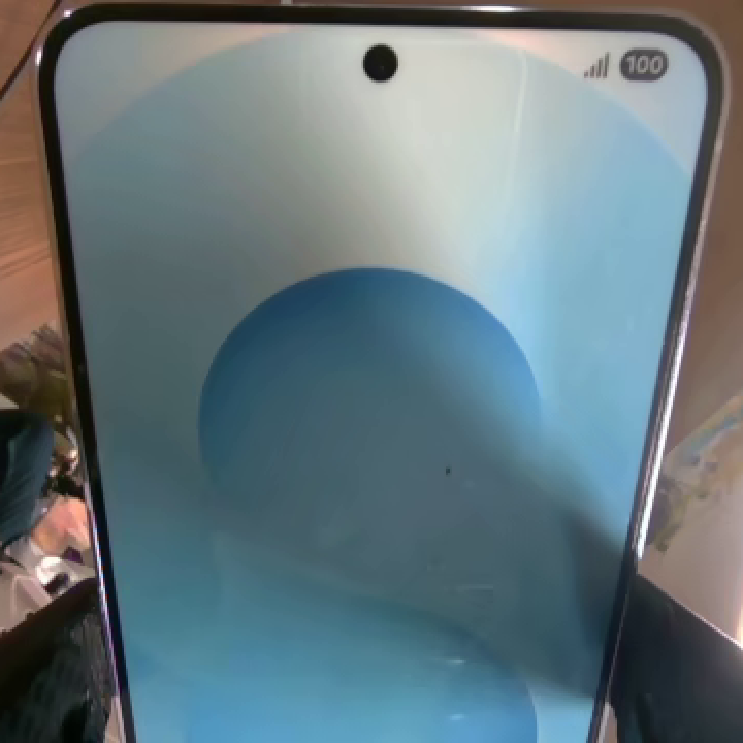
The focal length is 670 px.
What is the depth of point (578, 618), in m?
0.090
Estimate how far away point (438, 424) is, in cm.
8.2
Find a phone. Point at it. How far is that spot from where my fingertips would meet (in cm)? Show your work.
Where the fingertips would meet: pixel (355, 610), depth ≈ 9.5 cm
Phone: pixel (376, 192), depth ≈ 7.3 cm
Ahead = object depth - fingertip depth = 7.3 - 9.5 = -2.2 cm
Right of the fingertips ≈ 0.3 cm
Down from the fingertips ≈ -5.3 cm
Straight-line distance = √(ahead² + right² + down²) = √((-2.2)² + 0.3² + (-5.3)²) = 5.7 cm
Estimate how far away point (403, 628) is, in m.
0.092
